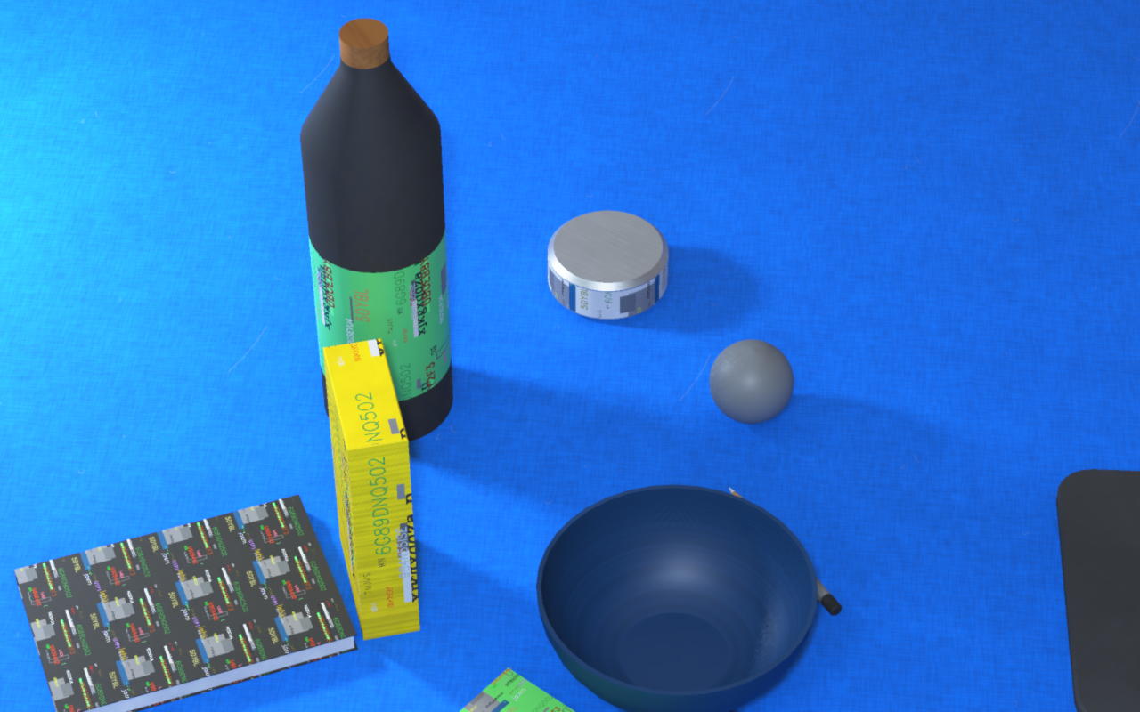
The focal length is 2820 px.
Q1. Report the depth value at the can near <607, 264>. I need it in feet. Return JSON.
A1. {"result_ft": 6.4}

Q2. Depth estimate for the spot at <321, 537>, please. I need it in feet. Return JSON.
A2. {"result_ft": 6.0}

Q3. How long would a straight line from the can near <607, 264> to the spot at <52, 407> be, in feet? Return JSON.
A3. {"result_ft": 1.3}

